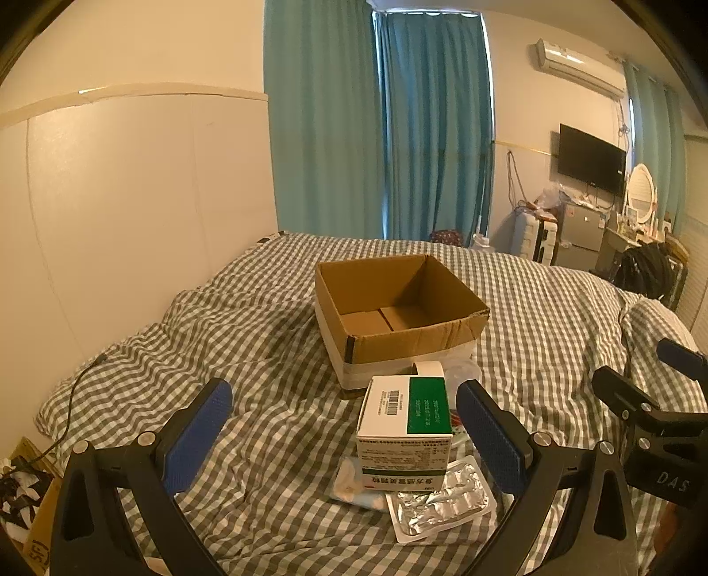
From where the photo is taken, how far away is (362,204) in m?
1.670

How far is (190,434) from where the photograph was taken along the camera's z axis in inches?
2.68

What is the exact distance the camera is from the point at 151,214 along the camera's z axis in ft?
1.358

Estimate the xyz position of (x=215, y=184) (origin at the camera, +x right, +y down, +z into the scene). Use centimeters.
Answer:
(-30.8, -28.4, 56.1)

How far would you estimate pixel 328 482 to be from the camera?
235 mm

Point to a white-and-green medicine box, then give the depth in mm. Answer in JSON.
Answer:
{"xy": [405, 425], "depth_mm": 183}

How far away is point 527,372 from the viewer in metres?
0.341

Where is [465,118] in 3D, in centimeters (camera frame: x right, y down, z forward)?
(96.3, -145.4, 163.4)

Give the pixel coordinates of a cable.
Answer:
(69, 411)

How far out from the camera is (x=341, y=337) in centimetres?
29.2

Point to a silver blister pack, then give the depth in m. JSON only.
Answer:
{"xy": [442, 500], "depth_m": 0.177}

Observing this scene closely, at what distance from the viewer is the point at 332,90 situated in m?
1.057

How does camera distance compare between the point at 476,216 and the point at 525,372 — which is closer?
the point at 525,372

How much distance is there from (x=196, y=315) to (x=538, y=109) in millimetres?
2456

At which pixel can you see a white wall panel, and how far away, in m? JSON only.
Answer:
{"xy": [132, 212], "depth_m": 0.371}

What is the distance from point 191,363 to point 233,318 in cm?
11.2

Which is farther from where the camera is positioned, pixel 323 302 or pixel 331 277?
pixel 331 277

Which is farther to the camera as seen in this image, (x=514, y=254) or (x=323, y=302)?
(x=514, y=254)

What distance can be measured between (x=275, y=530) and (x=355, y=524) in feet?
0.260

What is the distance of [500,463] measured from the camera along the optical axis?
0.210 feet

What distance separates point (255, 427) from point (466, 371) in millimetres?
255
